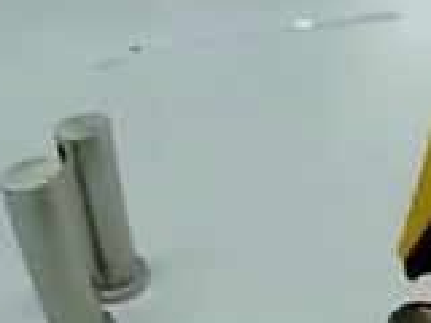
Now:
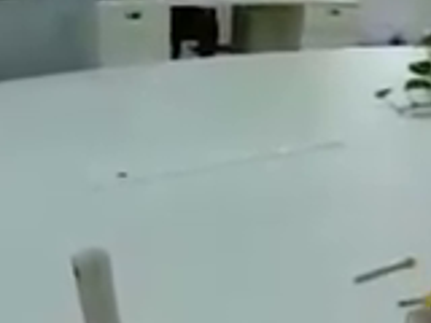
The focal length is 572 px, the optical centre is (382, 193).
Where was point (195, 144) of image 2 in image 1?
[223, 16]
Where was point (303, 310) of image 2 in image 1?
[382, 201]
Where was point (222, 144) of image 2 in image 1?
[255, 16]
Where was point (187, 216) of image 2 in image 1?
[217, 90]
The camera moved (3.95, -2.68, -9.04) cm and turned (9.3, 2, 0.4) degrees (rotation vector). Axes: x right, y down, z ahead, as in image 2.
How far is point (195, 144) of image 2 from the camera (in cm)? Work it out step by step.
Match in image 1: (223, 16)
Lens distortion: too large to triangulate
Depth by eye ≈ 61.6 cm
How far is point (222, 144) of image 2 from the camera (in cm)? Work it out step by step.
Match in image 1: (255, 16)
Lens distortion: too large to triangulate
Depth by eye ≈ 62.5 cm
